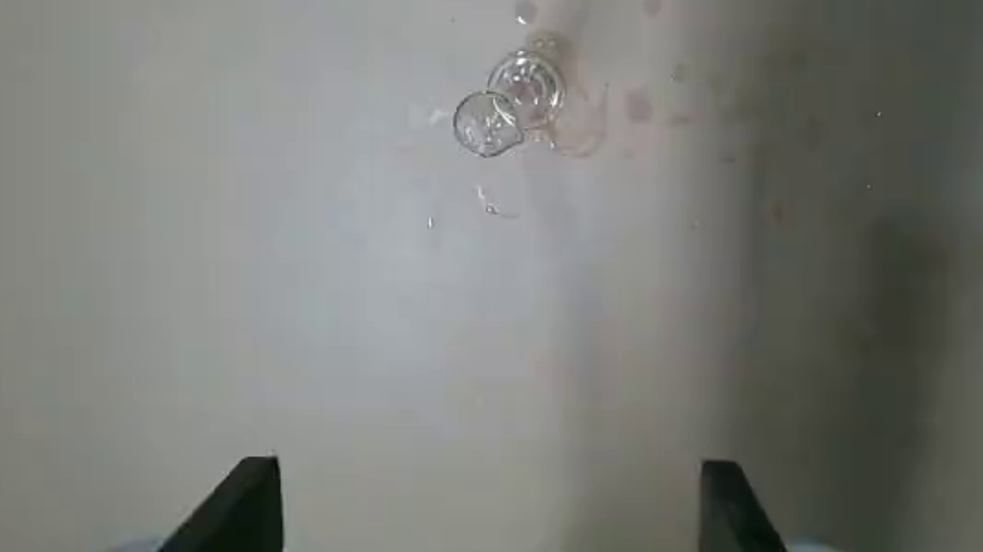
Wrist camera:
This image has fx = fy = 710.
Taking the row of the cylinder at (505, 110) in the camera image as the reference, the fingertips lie below it.
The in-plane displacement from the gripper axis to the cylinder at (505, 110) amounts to 0.8 in to the left and 3.9 in up.
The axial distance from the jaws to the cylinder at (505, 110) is 16.3 in.
